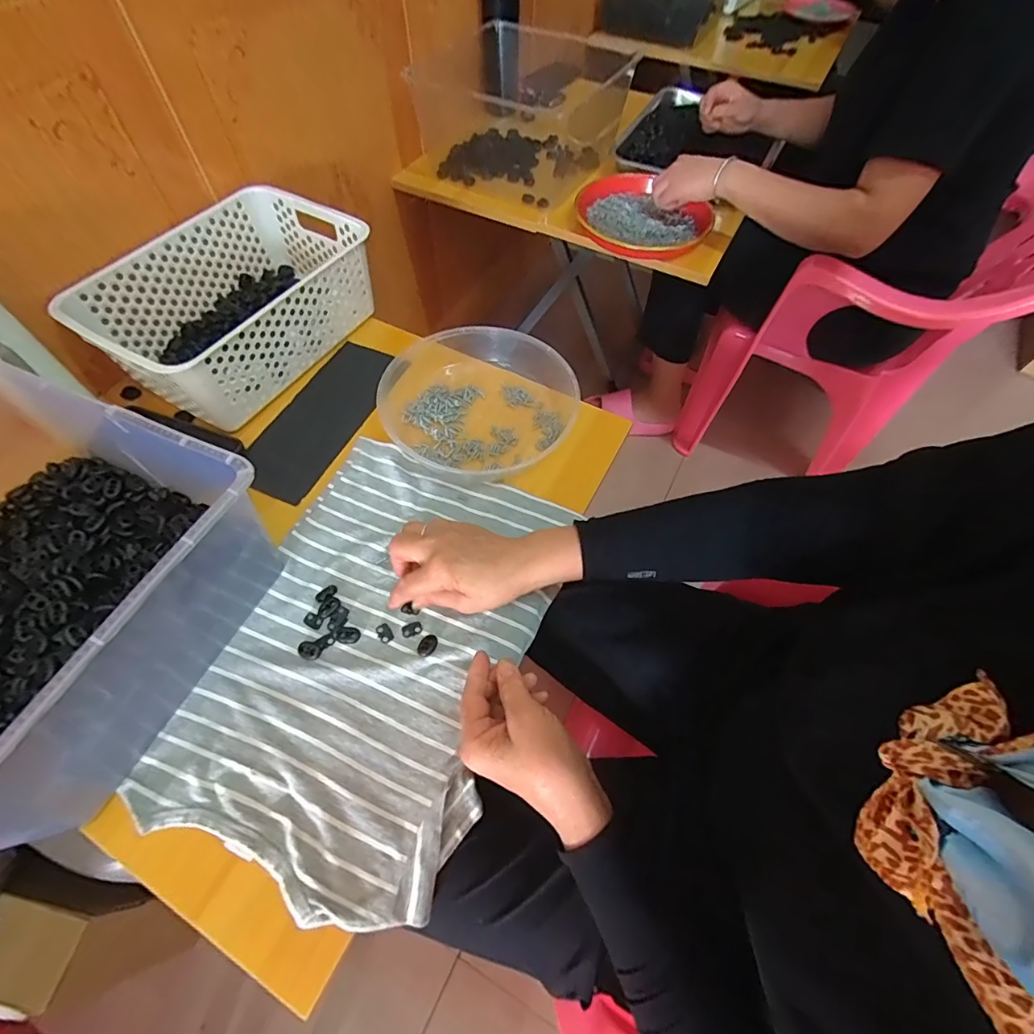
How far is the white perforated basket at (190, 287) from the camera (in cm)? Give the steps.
Opposite edges: (136, 382), (340, 211)
True size ~ 33.1 cm
Size in pixels = sqrt((340 - 136)**2 + (382 - 211)**2) = 266 px
Focal length ~ 480 px
Depth = focal length * true size / size in pixels = 480 * 33.1 / 266 = 59.7 cm
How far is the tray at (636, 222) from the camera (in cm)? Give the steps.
Opposite edges: (582, 188), (699, 244)
True size ~ 21.3 cm
Size in pixels = sqrt((699 - 582)**2 + (244 - 188)**2) = 130 px
Depth = focal length * true size / size in pixels = 480 * 21.3 / 130 = 78.6 cm
